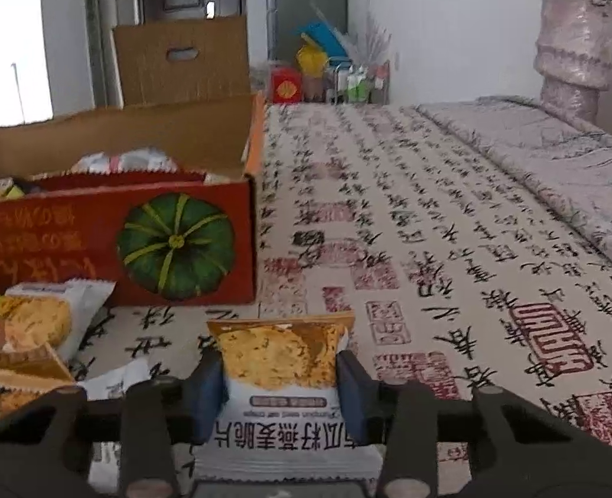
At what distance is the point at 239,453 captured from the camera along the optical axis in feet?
0.38

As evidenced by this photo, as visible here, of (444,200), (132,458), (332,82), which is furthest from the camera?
(332,82)

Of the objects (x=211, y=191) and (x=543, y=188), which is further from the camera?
(x=543, y=188)

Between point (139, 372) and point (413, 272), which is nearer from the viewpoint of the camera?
point (139, 372)

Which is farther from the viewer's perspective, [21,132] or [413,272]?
[21,132]

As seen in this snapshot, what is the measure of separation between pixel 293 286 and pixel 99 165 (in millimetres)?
126

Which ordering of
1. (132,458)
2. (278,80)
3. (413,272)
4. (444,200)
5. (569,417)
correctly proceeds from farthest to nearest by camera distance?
1. (278,80)
2. (444,200)
3. (413,272)
4. (569,417)
5. (132,458)

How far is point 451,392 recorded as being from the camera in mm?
173

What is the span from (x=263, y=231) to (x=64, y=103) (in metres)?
2.98

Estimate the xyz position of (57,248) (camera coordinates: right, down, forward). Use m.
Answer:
(-0.125, -0.001, 0.197)

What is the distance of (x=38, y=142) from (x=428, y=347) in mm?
406

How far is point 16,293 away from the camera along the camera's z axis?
0.588ft

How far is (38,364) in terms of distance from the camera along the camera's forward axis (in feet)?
0.49

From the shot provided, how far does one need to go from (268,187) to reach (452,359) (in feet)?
0.76

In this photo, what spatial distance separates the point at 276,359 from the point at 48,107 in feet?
9.67

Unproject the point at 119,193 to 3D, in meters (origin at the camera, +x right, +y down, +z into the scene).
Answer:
(-0.084, -0.025, 0.186)

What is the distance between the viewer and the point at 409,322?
21.5cm

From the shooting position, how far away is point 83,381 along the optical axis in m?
0.16

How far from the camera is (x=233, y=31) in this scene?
1153 millimetres

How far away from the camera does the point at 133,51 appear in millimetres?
1062

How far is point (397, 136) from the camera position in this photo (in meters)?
0.53

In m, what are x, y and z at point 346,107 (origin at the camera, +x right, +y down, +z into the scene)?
(0.066, -0.226, 0.679)

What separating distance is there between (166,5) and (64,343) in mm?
4837
